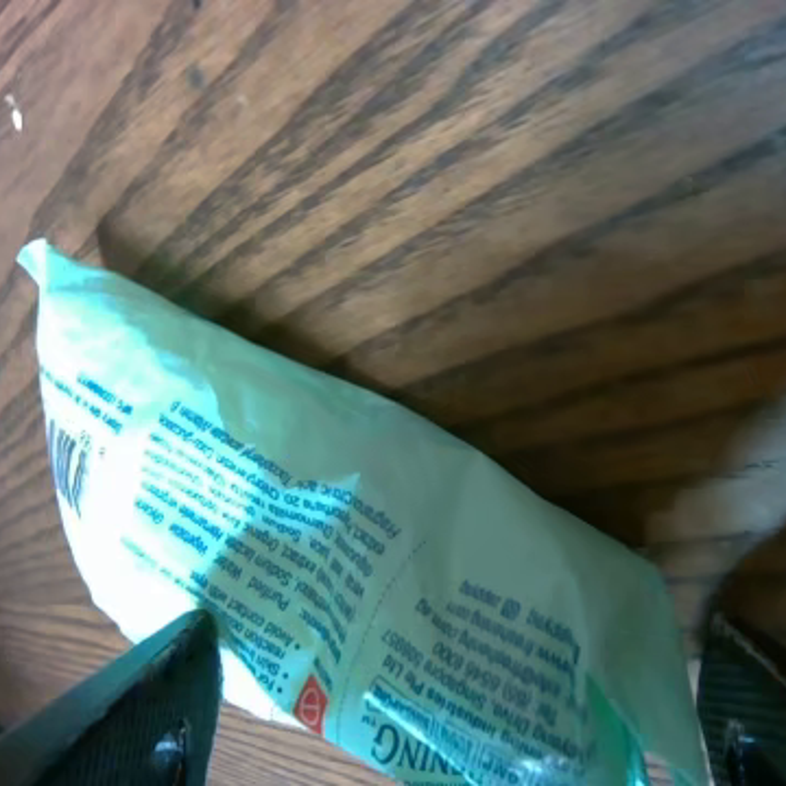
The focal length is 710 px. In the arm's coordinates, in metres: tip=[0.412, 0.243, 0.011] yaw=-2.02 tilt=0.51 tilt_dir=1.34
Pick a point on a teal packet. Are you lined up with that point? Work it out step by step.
Teal packet: at (448, 632)
Where the gripper would land: (457, 649)
Gap right in the picture ≈ 0.001 m
Gap up in the picture ≈ 0.008 m
Picture right, in the arm's axes = (cos(yaw), sin(yaw)) = (cos(-2.02), sin(-2.02)) = (-0.434, -0.901)
Picture up, in the arm's axes = (-sin(yaw), cos(yaw)) = (0.901, -0.434)
Move = gap right × picture right + gap up × picture up = 0.001 × (-0.434, -0.901) + 0.008 × (0.901, -0.434) = (0.007, -0.004) m
Target = tip + move = (0.412, 0.243) + (0.007, -0.004) = (0.419, 0.239) m
Distance to move = √(0.007² + (-0.004)²) = 0.008 m
Lined up (within 0.02 m)? 0.008 < 0.02, so yes
